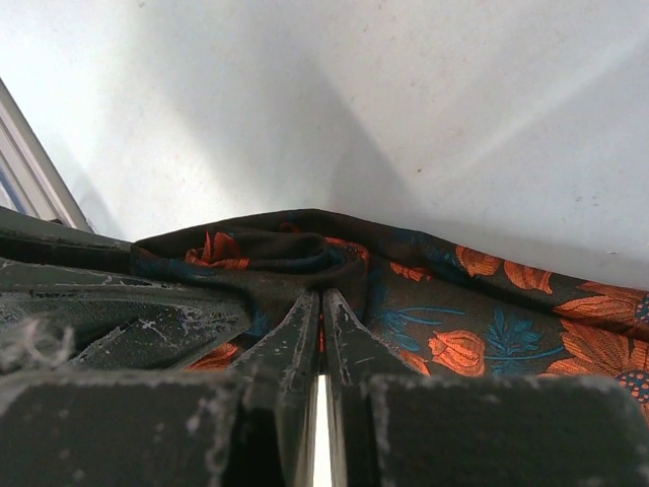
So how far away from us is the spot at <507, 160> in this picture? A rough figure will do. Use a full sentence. From the viewpoint of this photo, the spot at <507, 160> is 13 centimeters away.
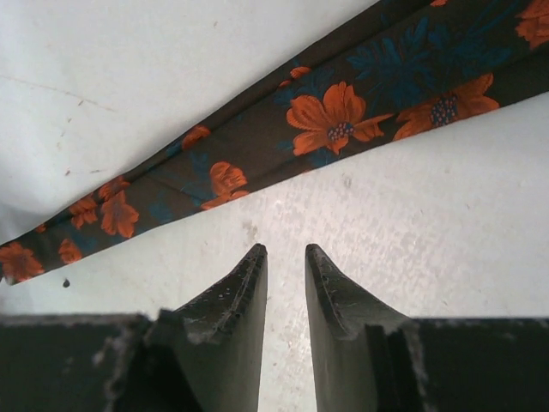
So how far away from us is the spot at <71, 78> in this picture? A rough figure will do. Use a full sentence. From the viewpoint of this photo, the spot at <71, 78> is 23 centimeters away.
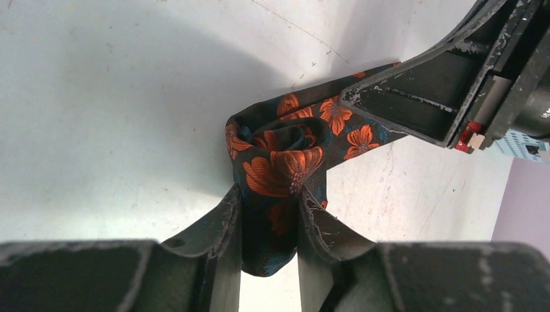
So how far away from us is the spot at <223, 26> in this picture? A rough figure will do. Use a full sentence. From the viewpoint of this photo, the spot at <223, 26> is 16 centimeters away.
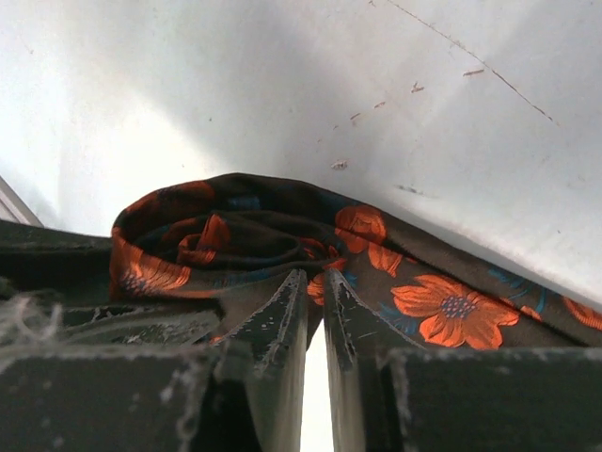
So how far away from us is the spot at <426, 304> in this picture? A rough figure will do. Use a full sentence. From the viewpoint of this photo, the spot at <426, 304> is 15 centimeters away.
